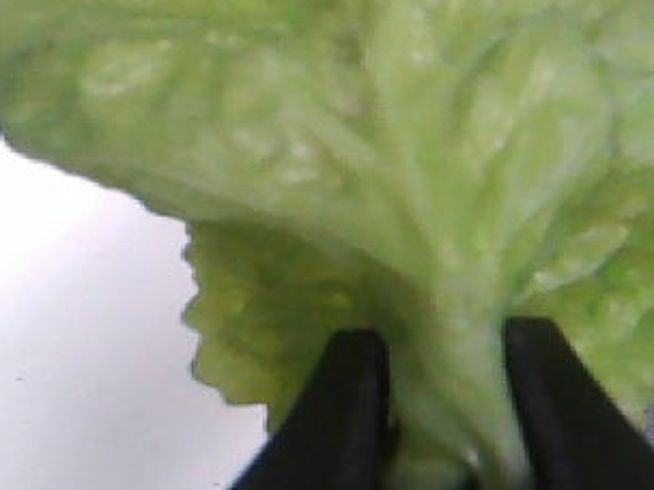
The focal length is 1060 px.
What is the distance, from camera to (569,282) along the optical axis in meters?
0.124

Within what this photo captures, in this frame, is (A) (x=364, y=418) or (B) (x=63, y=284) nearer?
(A) (x=364, y=418)

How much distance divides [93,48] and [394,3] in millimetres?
34

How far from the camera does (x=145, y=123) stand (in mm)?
116

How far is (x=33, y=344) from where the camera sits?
1.521 ft

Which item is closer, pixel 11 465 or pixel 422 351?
pixel 422 351

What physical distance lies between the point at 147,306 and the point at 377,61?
0.376 metres

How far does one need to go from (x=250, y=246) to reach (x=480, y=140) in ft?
0.112

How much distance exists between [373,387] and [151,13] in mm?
54

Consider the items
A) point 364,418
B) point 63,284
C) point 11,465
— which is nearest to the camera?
point 364,418

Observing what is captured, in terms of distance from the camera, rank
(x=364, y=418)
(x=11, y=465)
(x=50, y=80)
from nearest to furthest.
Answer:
(x=364, y=418), (x=50, y=80), (x=11, y=465)

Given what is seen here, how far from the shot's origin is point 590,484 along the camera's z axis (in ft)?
0.275

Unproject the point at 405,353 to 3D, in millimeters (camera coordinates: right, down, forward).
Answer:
(8, 11, 108)

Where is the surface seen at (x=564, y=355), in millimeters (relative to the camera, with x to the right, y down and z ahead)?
(24, 11, 106)

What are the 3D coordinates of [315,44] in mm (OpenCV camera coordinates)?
(-1, -23, 121)

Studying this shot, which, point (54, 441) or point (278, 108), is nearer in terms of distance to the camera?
point (278, 108)

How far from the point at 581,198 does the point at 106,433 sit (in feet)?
1.194

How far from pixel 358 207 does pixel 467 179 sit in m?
0.011

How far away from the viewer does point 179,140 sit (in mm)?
115

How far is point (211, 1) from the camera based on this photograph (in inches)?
5.03

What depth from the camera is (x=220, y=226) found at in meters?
0.130

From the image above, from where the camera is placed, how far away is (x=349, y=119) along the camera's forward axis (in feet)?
0.370

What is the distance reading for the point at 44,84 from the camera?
0.120m
